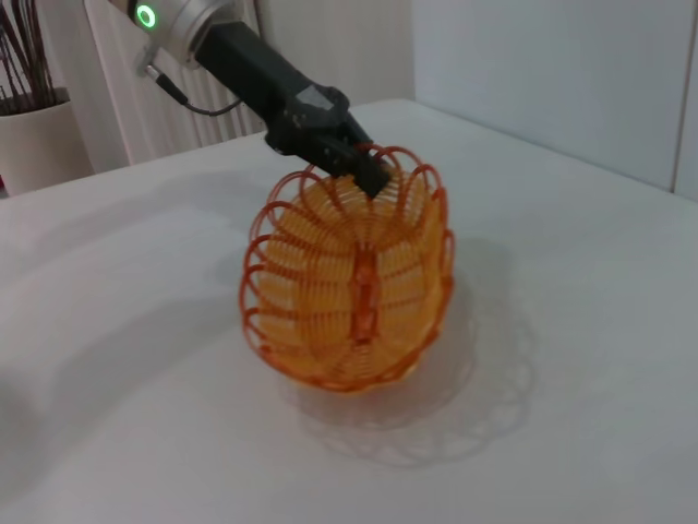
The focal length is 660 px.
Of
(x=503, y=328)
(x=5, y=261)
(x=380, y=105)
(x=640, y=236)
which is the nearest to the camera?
(x=503, y=328)

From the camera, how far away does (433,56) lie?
30.66 inches

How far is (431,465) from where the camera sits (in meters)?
0.312

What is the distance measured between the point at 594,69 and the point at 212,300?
375mm

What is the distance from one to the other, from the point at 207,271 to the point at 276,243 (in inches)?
4.76

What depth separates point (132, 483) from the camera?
0.326 m

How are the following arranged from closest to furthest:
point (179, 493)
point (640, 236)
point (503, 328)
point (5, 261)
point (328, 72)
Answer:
point (179, 493)
point (503, 328)
point (640, 236)
point (5, 261)
point (328, 72)

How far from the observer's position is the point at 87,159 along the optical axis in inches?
64.95

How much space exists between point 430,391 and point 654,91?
0.327 meters

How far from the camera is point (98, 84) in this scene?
1.490 meters

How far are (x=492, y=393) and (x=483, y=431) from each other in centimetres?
2.9

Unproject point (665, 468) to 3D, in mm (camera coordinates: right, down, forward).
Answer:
(136, 90, 294)

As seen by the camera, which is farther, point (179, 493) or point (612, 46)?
point (612, 46)

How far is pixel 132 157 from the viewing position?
151.1 cm

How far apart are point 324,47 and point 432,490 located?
126.2cm

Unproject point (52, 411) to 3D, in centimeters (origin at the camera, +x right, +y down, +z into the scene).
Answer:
(-17.4, 8.5, 38.3)

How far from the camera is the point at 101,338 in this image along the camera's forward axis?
17.52 inches

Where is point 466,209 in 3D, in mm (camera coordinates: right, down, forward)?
(92, -46, 552)

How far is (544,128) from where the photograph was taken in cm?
64.6

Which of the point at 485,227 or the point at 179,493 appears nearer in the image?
the point at 179,493

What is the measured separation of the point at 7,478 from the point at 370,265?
228 millimetres

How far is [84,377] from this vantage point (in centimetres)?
40.9

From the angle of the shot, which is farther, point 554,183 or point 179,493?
point 554,183
